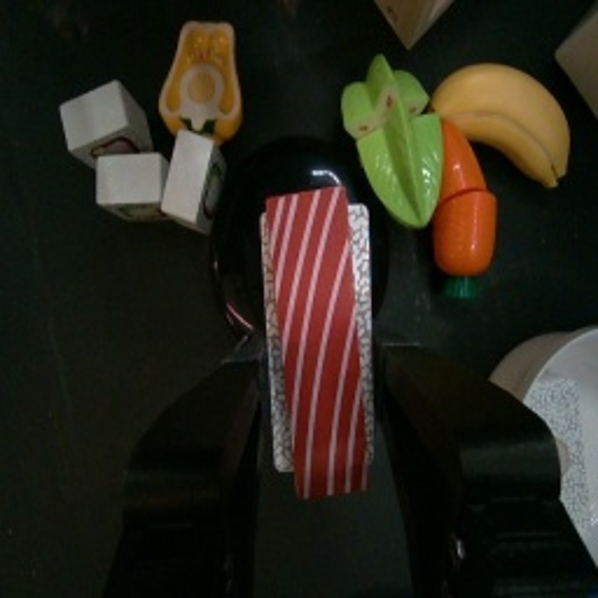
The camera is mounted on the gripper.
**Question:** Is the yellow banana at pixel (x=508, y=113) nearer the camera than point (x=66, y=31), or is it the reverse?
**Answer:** The yellow banana at pixel (x=508, y=113)

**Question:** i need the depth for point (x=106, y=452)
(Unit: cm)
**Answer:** About 23.7 centimetres

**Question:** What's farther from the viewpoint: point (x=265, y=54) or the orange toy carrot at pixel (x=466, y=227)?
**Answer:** Point (x=265, y=54)

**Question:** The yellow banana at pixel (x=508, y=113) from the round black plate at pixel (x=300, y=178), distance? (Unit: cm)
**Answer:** About 12.8 centimetres

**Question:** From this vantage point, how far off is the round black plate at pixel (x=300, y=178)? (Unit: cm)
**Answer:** About 23.0 centimetres

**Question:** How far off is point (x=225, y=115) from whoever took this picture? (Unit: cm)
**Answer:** About 21.6 centimetres

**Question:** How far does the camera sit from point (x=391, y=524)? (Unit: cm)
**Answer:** About 23.4 centimetres

